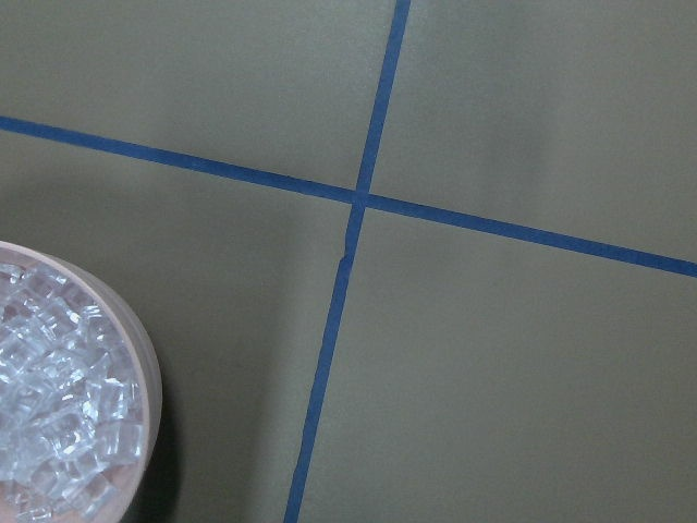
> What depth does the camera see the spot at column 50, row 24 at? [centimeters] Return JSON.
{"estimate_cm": 36.7}
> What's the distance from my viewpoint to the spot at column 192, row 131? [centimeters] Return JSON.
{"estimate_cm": 36.8}
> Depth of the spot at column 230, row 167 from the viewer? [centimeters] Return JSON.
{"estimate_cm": 36.8}
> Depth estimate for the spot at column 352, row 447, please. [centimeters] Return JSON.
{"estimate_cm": 37.3}
